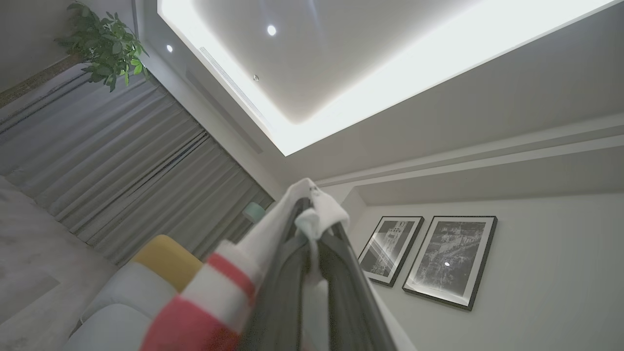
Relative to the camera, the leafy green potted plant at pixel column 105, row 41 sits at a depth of 2.25m.
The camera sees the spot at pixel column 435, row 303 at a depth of 1.29m.
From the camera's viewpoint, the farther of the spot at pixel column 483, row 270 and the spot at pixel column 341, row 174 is the spot at pixel column 341, row 174.
